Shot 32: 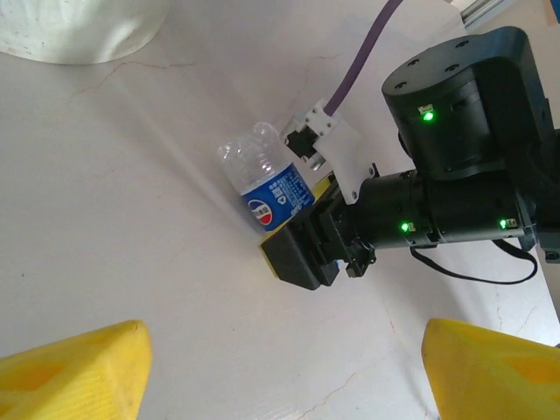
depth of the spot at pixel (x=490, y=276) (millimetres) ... 536
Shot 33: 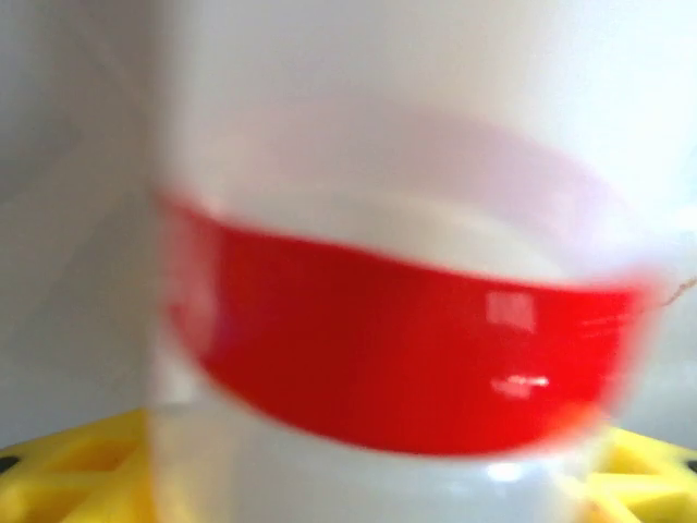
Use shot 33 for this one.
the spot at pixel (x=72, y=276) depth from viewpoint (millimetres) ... 81
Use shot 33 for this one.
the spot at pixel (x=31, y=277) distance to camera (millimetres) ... 81
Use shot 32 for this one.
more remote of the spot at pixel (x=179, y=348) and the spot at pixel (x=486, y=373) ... spot at pixel (x=179, y=348)
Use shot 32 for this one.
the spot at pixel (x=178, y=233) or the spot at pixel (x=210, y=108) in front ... spot at pixel (x=178, y=233)
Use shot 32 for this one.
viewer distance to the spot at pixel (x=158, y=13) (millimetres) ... 315
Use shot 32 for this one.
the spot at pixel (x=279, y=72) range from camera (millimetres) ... 410
